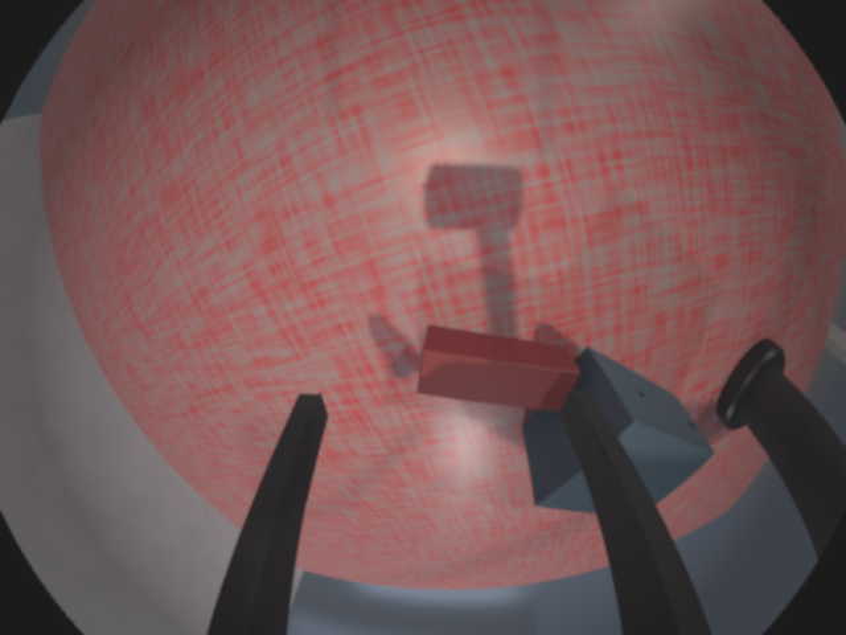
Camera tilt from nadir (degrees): 27 deg
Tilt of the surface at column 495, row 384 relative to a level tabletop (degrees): 0 deg
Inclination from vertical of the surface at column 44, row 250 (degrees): 0 deg
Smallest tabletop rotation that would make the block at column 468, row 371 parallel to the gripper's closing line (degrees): 6 deg
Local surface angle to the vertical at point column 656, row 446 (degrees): 90 deg
